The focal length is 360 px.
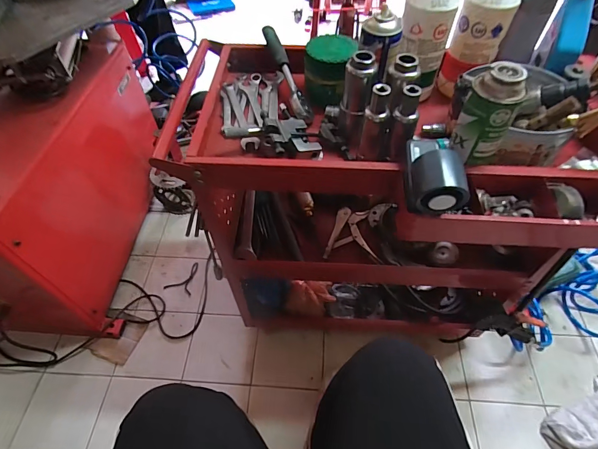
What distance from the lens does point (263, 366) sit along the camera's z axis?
1060mm

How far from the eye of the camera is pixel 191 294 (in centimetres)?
120.7

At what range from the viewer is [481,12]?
590mm

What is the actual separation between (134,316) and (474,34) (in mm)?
1159

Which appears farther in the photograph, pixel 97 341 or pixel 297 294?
pixel 97 341

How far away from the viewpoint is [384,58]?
0.57 meters

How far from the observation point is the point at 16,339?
1045 millimetres

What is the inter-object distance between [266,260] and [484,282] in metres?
0.51

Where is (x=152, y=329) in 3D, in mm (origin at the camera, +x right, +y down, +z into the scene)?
(-458, 328, 1124)

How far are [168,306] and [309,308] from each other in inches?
19.38

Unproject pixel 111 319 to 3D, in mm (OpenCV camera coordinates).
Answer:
(-585, 297, 1120)

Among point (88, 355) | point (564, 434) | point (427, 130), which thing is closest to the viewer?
point (427, 130)

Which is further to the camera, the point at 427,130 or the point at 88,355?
the point at 88,355

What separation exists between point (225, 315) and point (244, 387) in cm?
23.5

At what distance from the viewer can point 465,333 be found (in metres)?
0.99

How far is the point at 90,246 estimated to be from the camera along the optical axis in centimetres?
108.5

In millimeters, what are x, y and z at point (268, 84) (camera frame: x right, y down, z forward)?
(-63, -290, 742)

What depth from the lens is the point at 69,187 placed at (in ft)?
3.27

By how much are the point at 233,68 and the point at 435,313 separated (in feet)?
2.77

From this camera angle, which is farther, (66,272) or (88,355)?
(88,355)

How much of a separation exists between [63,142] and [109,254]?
391mm

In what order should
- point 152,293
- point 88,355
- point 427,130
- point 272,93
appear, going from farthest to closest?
point 152,293
point 88,355
point 272,93
point 427,130

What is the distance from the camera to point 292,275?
86.4 cm
